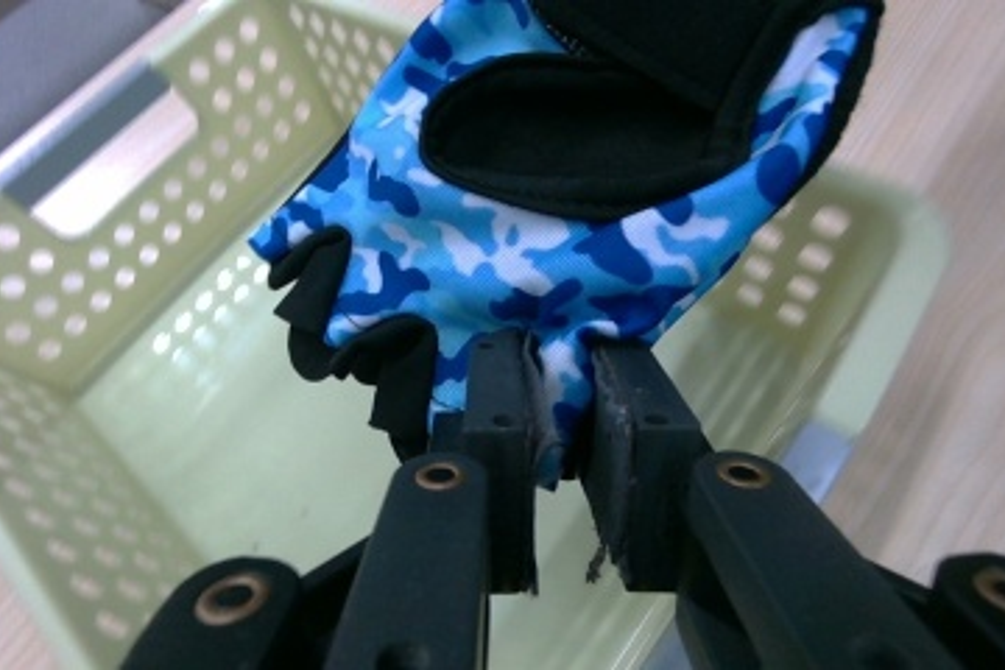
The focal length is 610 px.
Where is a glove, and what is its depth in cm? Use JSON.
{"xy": [556, 174], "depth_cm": 9.2}
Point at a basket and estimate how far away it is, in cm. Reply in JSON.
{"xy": [140, 448], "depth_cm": 25.8}
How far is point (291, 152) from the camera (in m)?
0.32
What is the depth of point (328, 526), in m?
0.23
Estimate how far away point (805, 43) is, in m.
0.09
